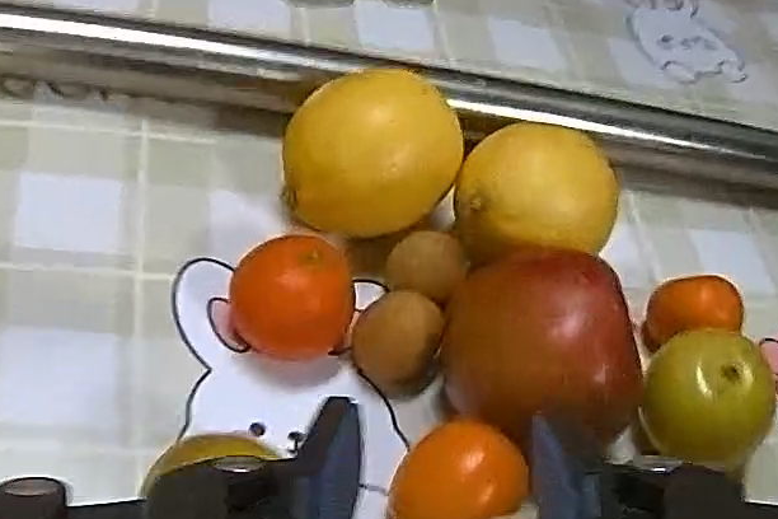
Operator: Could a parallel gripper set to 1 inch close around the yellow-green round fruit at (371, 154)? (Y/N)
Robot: N
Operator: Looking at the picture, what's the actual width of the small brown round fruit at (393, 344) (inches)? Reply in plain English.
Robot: 1.0 inches or so.
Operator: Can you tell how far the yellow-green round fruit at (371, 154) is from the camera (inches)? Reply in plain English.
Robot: Around 11.8 inches.
